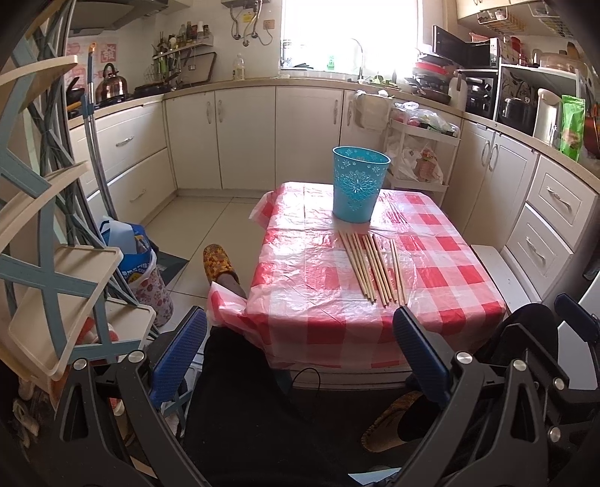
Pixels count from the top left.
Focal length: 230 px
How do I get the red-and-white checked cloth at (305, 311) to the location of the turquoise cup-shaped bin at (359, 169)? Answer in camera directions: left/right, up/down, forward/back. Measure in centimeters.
Right by 11.8 cm, then up by 25.4 cm, then forward by 12.7 cm
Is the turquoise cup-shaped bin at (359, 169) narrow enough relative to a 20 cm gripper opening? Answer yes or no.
Yes
